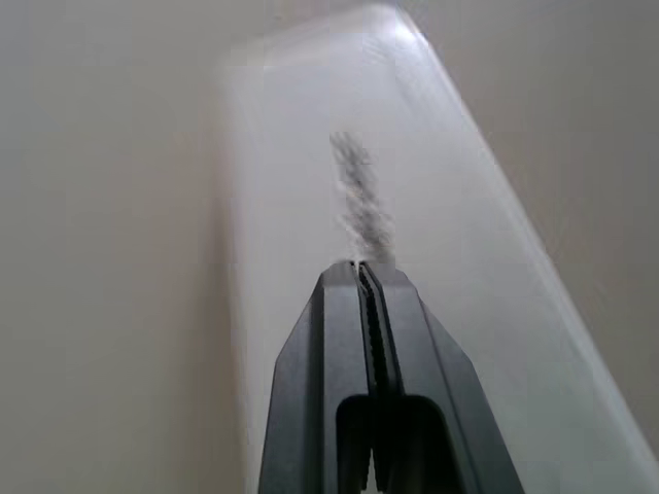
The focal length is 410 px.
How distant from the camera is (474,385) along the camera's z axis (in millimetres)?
63

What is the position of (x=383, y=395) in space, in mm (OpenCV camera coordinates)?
(8, 23, 63)

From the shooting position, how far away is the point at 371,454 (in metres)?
0.068

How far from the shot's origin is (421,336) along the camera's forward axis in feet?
0.224

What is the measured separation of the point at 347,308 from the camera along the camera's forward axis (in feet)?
0.239

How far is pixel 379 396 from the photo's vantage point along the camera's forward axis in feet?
0.209

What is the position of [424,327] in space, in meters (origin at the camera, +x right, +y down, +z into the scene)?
(0.016, 0.014, 0.070)

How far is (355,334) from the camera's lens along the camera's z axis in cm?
6.8

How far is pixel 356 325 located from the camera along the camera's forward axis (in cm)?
7.0

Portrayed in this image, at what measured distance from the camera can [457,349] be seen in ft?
0.222

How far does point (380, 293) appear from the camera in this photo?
0.077 meters
